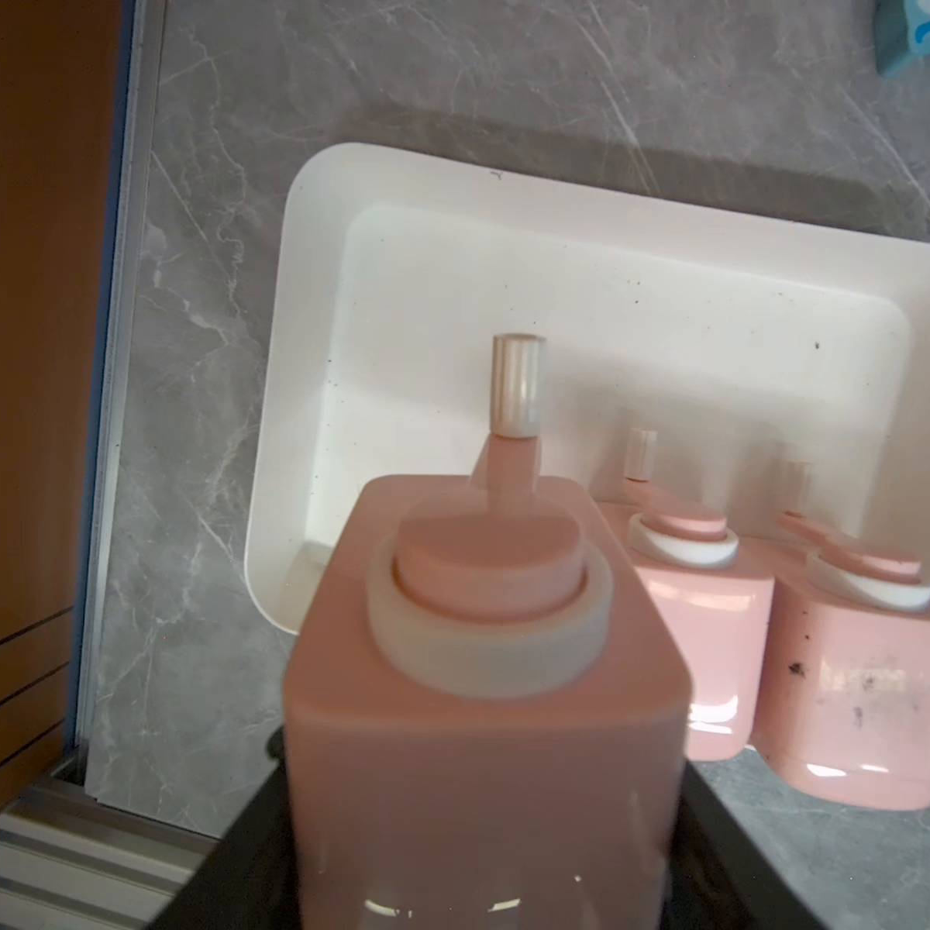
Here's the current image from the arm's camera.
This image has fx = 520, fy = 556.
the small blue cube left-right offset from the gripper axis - 15.6cm to the right
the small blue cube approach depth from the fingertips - 17.6cm
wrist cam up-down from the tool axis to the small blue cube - 13.3cm up
